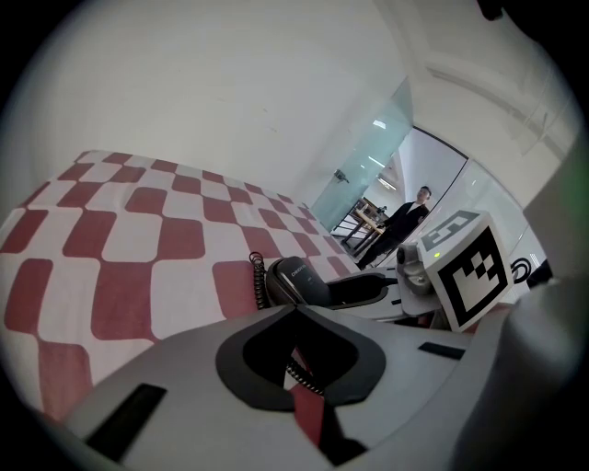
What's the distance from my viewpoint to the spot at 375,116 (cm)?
around 99.4 centimeters
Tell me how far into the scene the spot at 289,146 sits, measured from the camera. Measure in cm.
around 96.1 centimeters
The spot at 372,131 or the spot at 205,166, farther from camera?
the spot at 372,131
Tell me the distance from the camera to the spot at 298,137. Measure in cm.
around 93.5 centimeters
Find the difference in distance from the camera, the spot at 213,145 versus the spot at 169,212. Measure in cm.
around 51.3 centimeters
